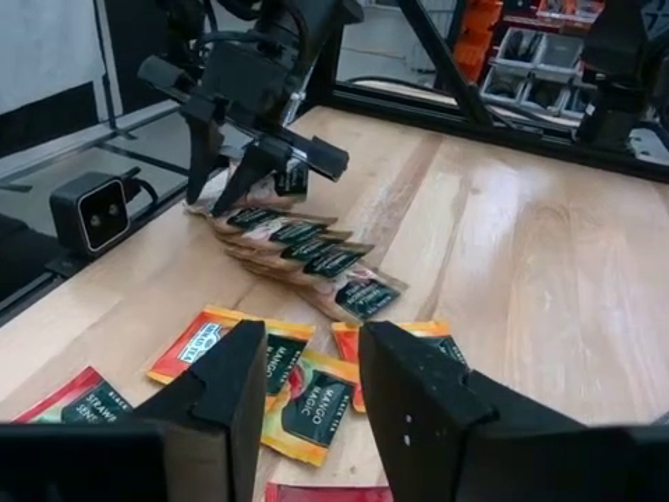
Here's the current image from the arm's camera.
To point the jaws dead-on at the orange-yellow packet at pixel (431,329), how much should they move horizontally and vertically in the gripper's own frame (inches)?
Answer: 3.6 in right, then 3.6 in down.
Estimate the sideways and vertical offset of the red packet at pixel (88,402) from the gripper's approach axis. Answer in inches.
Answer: 4.1 in left, then 3.8 in down.
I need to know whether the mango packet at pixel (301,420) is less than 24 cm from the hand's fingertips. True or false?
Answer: True.
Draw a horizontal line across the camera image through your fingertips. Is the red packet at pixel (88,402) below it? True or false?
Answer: True.
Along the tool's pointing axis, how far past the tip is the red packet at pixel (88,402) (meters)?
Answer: Approx. 0.093 m.
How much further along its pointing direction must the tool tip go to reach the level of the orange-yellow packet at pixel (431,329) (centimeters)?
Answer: Approx. 15.9 cm.
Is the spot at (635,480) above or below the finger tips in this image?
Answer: Below.
